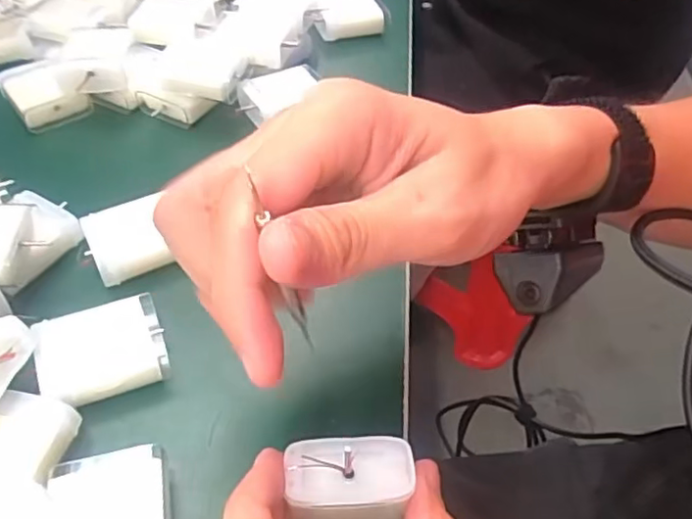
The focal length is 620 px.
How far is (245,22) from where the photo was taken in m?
0.42

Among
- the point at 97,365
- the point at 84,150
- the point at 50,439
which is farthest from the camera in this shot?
the point at 84,150

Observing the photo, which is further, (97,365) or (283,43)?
(283,43)

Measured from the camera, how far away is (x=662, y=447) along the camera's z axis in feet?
1.37

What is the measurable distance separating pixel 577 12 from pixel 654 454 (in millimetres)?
504

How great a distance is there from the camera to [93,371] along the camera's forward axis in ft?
0.85

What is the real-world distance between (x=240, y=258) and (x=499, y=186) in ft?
0.29

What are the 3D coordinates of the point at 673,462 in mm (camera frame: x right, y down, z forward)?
(209, 129, 394)

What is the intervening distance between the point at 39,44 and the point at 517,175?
0.37 metres

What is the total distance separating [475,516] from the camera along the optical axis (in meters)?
0.43

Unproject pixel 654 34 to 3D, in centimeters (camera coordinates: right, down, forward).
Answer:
(37.2, -27.2, 74.8)

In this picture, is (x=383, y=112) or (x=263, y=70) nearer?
(x=383, y=112)

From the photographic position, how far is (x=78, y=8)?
17.14 inches

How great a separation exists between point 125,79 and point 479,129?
271mm

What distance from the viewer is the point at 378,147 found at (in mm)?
183

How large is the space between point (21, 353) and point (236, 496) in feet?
0.42

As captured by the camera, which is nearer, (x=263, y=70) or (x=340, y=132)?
(x=340, y=132)

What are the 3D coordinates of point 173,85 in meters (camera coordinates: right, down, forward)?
(-0.106, -0.107, 0.381)

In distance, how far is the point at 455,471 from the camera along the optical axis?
1.498 feet

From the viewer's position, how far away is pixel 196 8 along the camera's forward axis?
17.00 inches

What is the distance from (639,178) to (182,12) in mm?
321

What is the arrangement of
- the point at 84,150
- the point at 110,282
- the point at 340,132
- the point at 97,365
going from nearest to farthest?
the point at 340,132 < the point at 97,365 < the point at 110,282 < the point at 84,150

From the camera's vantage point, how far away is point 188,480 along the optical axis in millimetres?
244
